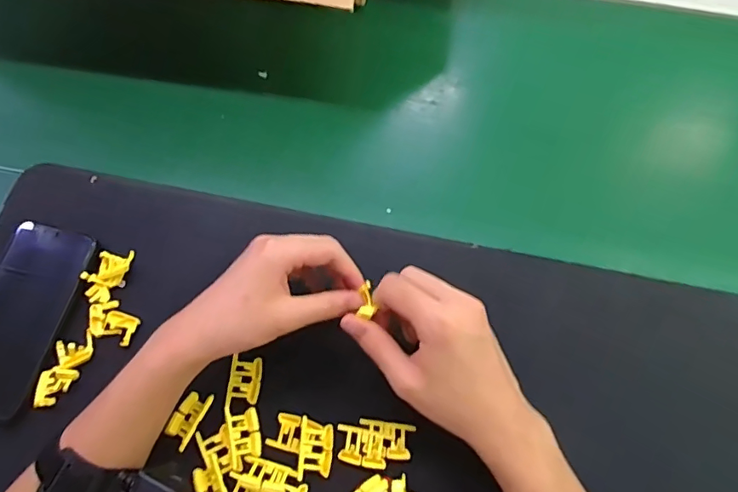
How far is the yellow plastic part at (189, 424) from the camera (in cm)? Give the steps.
Endpoints: (212, 394), (178, 451)
Real span ≈ 5.2 cm
Apparent span = √((212 − 178)² + (451 − 394)²) = 66 px
Focal length ≈ 510 px
Depth = focal length × real span / apparent span = 510 × 5.2 / 66 = 40.2 cm
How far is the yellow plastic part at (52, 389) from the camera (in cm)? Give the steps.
Endpoints: (66, 368), (34, 408)
Real span ≈ 4.2 cm
Apparent span = √((66 − 34)² + (408 − 368)²) = 51 px
Depth = focal length × real span / apparent span = 510 × 4.2 / 51 = 42.0 cm
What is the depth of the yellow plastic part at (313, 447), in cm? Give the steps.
Endpoints: (305, 416), (300, 473)
Real span ≈ 4.5 cm
Apparent span = √((305 − 300)² + (473 − 416)²) = 57 px
Depth = focal length × real span / apparent span = 510 × 4.5 / 57 = 40.3 cm
